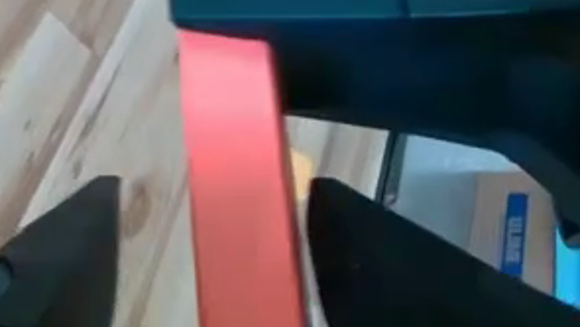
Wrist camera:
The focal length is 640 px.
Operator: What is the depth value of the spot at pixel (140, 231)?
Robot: around 36.3cm
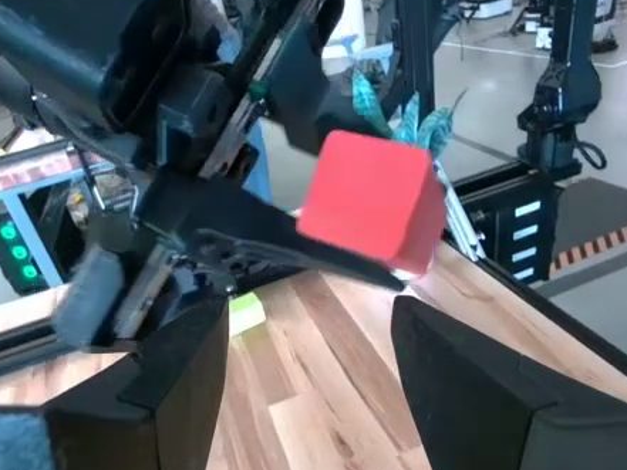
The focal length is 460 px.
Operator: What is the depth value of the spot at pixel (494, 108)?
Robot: around 345.3cm
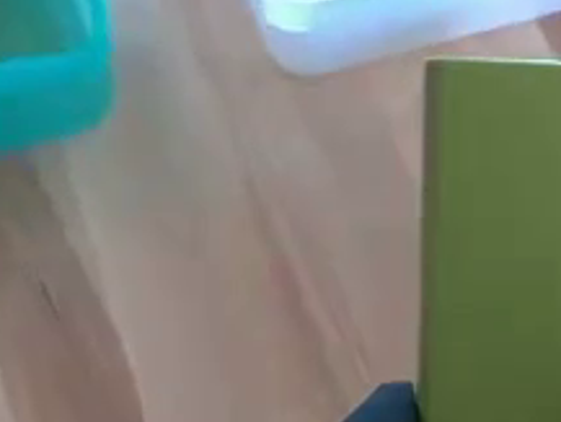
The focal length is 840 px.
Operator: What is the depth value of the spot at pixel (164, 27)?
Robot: around 39.5cm
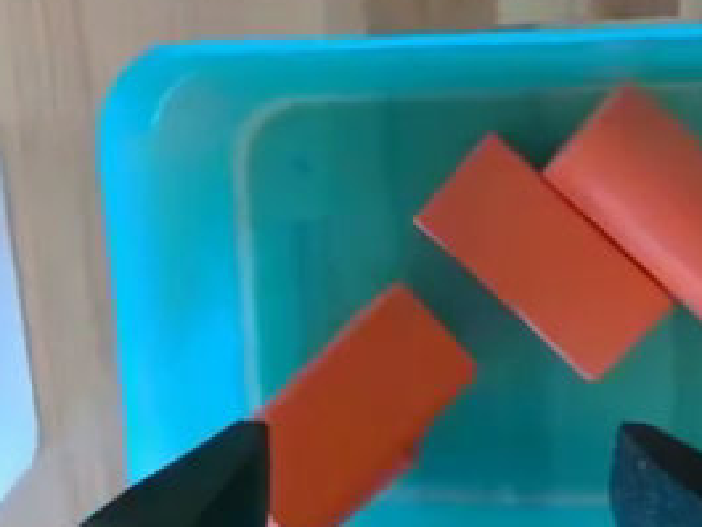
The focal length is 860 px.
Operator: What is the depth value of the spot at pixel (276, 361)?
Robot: around 24.2cm
